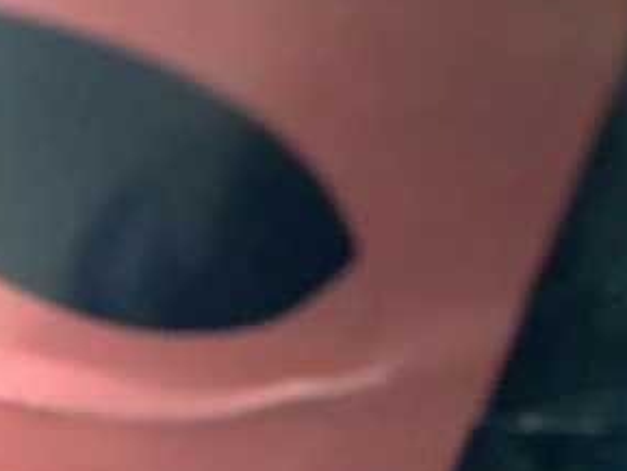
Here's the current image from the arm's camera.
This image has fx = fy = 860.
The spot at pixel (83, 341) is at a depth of 5.3 centimeters.
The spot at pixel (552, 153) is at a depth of 4.5 centimeters.
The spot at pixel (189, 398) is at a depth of 5.3 centimeters.
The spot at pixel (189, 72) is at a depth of 4.2 centimeters.
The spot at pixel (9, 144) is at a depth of 4.6 centimeters.
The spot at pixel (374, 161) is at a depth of 4.5 centimeters.
